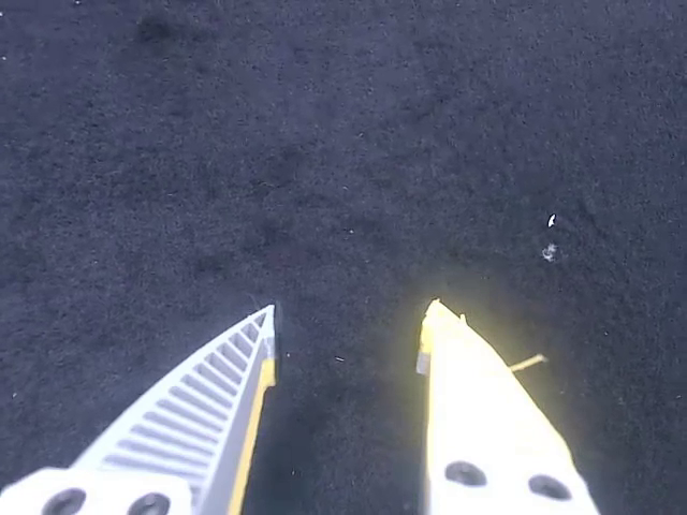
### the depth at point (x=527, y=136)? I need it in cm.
25.0 centimeters

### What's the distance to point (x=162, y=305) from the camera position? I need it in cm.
17.0 centimeters

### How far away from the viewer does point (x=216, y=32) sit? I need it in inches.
8.3 inches

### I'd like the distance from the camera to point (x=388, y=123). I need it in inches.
8.8 inches

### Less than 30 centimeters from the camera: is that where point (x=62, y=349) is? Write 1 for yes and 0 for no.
1

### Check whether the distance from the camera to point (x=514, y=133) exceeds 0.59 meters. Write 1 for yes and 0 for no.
0

